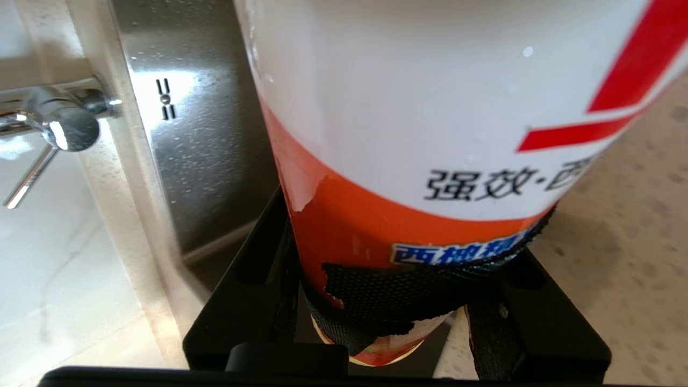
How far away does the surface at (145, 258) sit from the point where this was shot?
0.600 m
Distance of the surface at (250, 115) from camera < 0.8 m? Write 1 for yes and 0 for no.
1
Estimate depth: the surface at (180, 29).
0.393 m
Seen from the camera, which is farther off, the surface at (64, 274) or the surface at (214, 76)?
the surface at (64, 274)
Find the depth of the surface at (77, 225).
0.500 m
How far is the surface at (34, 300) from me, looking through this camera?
0.499 m
